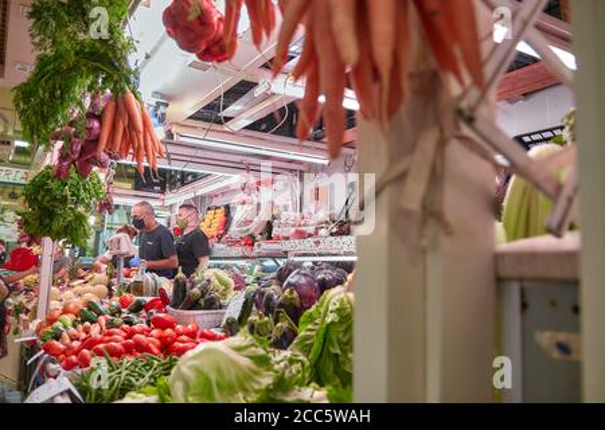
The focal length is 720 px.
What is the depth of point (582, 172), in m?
1.81
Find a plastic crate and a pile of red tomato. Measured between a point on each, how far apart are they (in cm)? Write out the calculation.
Plastic crate: at (198, 316), depth ≈ 404.6 cm
Pile of red tomato: at (132, 341), depth ≈ 341.5 cm
Offset across the image ≈ 22.2 cm
Depth offset = 404.6 − 341.5 = 63.1 cm
Distance = √(offset across the image² + depth offset²) = √(22.2² + 63.1²) = 66.9 cm
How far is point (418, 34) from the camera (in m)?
1.93
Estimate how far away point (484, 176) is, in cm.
196.3
